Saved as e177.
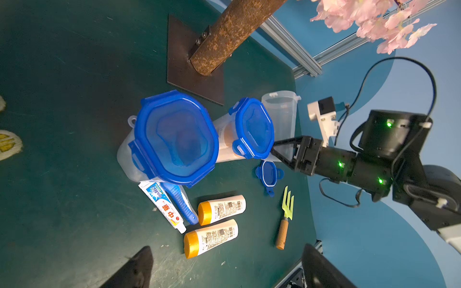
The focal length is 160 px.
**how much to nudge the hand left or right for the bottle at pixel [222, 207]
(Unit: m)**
left: 0.010 meters

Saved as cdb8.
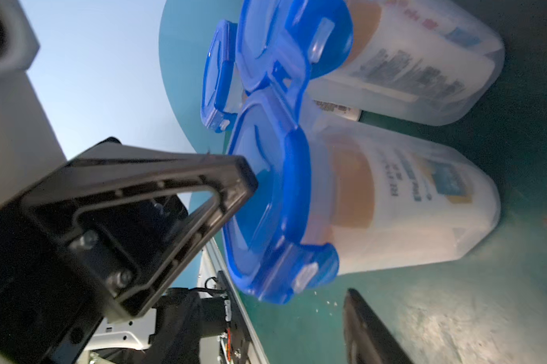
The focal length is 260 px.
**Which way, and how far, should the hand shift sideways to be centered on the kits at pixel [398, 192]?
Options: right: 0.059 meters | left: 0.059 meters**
right: 0.059 meters

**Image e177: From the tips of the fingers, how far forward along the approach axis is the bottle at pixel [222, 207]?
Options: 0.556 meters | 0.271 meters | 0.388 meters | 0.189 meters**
0.189 meters

